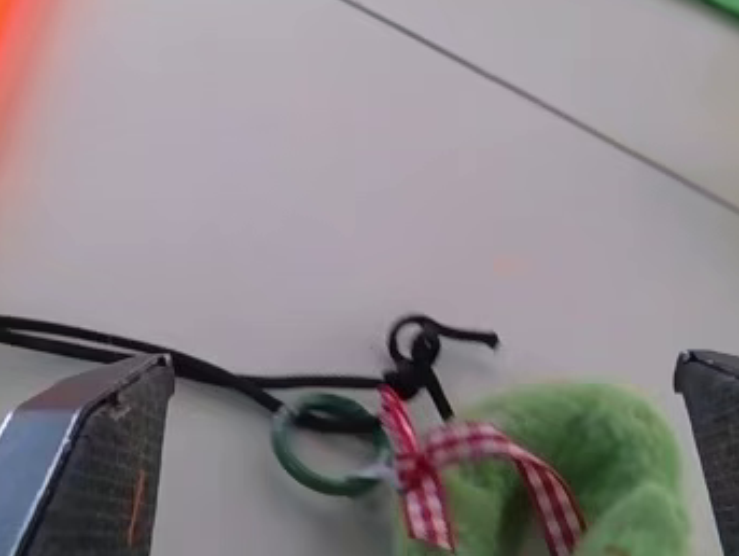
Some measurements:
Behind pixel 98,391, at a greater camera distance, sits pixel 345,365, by 0.092 metres.
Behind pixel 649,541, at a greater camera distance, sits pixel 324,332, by 0.047 metres.
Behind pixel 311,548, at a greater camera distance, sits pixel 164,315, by 0.030 metres.
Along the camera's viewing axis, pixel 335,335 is 0.178 metres out.
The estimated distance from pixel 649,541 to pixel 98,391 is 0.091 metres.
